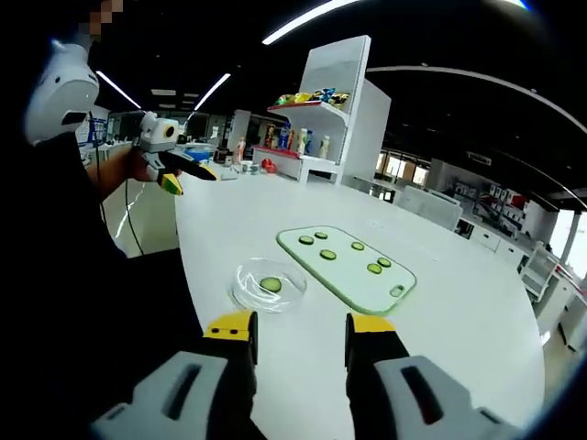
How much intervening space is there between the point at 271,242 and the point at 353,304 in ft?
0.708

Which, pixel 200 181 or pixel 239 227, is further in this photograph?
pixel 200 181

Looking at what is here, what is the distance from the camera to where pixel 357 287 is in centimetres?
30.5

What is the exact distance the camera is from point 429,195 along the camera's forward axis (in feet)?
3.505

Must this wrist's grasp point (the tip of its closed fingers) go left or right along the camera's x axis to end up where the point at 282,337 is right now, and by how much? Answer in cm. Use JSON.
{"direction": "left", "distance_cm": 3.7}

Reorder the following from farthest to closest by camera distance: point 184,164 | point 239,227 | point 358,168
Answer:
point 358,168 → point 239,227 → point 184,164

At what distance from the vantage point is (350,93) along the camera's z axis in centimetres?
120.2

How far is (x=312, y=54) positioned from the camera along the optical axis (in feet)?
4.761

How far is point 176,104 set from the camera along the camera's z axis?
15.029ft

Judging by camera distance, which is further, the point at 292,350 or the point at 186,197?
the point at 186,197

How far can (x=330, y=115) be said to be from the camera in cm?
120.7

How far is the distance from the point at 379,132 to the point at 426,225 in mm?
3002

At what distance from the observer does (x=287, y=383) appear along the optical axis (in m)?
0.140

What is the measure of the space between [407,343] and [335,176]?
132.3 centimetres

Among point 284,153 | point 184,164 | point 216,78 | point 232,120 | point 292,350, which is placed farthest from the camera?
point 232,120

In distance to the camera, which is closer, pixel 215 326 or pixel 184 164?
pixel 215 326

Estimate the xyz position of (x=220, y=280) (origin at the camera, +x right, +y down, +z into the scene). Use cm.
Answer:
(-12.5, 8.9, 26.3)

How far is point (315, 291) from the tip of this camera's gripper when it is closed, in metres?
0.168

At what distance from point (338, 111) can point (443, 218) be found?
98.3 cm

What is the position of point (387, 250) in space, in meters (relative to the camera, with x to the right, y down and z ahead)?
(0.222, 0.079, 0.480)

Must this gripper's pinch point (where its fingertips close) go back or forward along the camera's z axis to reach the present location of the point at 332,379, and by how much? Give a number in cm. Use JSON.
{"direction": "forward", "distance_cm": 2.2}

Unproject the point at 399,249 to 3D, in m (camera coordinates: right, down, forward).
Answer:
(0.270, 0.081, 0.499)

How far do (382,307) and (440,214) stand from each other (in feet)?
3.454

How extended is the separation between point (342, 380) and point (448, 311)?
0.265 metres

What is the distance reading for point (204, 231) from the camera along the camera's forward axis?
15.20 inches

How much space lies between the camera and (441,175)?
15.762ft

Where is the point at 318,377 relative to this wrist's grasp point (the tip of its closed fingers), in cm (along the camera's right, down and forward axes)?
(0.4, 10.6, 2.4)
